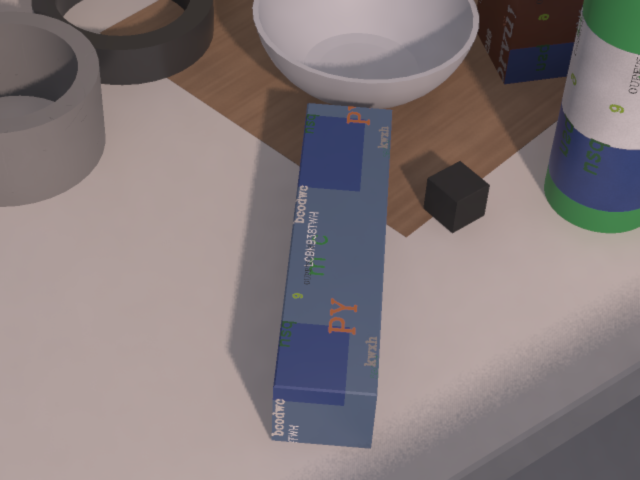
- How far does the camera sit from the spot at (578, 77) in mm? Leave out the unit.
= 640
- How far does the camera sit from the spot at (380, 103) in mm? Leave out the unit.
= 712
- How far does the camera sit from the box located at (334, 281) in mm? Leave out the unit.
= 603
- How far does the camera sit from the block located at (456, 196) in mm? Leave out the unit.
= 667
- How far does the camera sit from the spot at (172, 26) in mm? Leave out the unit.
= 750
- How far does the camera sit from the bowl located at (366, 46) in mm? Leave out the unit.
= 777
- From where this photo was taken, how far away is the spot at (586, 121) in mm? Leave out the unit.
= 646
